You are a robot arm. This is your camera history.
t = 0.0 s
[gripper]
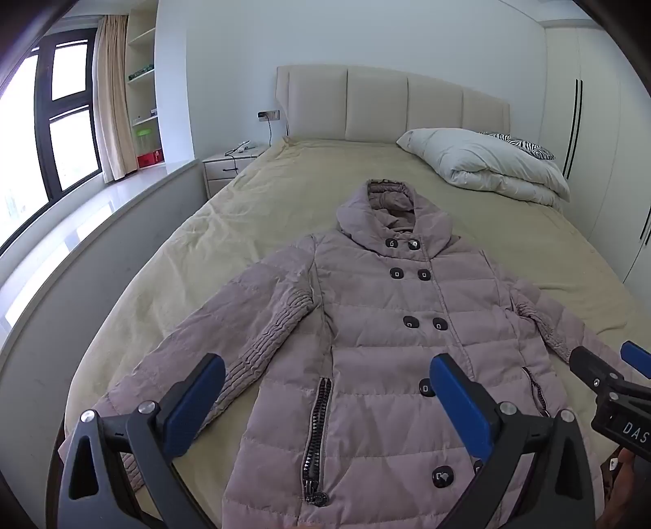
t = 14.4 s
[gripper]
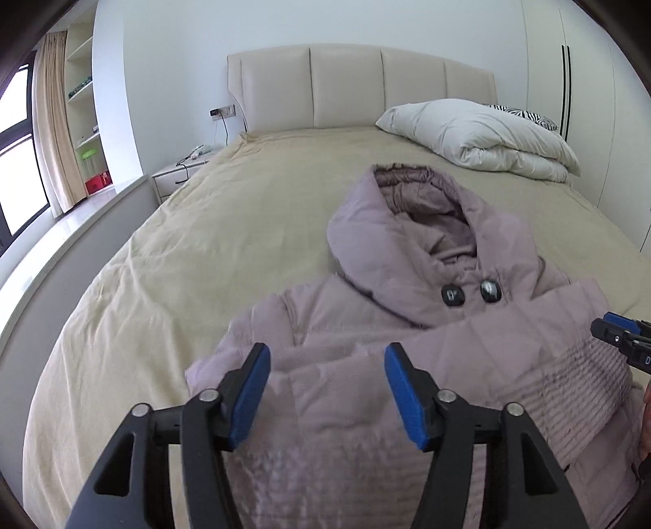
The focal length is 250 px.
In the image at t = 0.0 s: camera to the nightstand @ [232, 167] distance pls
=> Approx. 1.594 m.
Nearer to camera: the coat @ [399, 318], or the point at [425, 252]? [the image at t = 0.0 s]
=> The coat @ [399, 318].
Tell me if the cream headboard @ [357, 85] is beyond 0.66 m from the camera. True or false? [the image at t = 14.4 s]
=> True.
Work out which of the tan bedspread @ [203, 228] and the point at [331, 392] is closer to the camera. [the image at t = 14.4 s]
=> The point at [331, 392].
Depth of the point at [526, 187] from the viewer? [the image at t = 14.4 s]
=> Approx. 0.609 m.
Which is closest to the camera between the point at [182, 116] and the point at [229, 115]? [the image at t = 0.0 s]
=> The point at [182, 116].
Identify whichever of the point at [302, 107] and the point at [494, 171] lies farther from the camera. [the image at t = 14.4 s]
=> The point at [302, 107].
